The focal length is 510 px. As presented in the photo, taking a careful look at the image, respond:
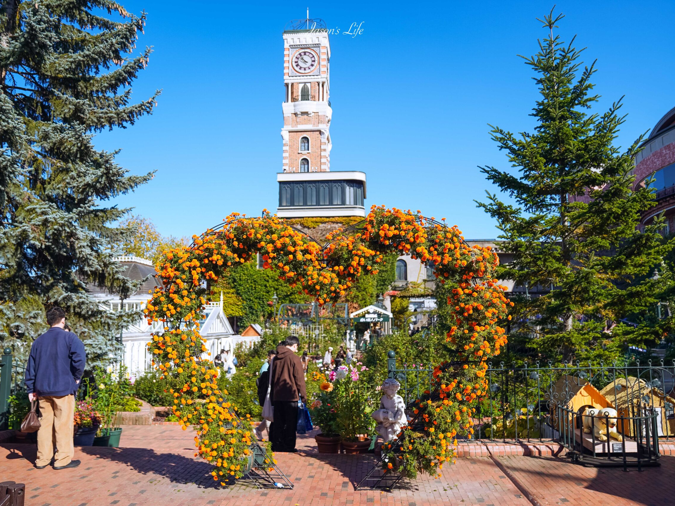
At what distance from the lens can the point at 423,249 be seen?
232 inches

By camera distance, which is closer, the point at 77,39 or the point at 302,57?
the point at 77,39

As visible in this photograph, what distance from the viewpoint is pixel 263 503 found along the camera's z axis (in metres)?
5.02

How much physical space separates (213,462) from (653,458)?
5.14m

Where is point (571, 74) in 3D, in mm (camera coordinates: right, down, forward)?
(4982, -3792, 10920)

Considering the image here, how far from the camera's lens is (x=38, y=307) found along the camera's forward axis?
9607mm

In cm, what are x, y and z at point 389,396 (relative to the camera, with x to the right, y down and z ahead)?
(63, 174, 621)

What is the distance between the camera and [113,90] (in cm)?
1108

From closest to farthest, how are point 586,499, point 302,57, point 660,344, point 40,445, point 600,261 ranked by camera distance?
point 586,499 → point 40,445 → point 600,261 → point 660,344 → point 302,57

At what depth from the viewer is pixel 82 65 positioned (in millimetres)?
10563

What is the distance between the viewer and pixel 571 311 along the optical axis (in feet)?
33.9

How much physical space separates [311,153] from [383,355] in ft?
105

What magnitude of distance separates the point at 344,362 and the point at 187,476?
7649 mm

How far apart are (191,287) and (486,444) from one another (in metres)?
4.38

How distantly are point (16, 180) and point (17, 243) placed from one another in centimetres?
112

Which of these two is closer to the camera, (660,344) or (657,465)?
(657,465)

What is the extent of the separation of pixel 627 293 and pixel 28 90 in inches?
504

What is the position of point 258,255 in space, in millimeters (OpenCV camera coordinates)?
(-5457, 166, 35281)

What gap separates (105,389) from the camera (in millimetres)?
8781

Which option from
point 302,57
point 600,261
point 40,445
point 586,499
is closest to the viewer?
point 586,499

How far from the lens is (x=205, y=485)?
5.55m

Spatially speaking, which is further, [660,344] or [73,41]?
[660,344]

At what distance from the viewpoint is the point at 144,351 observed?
13.4m
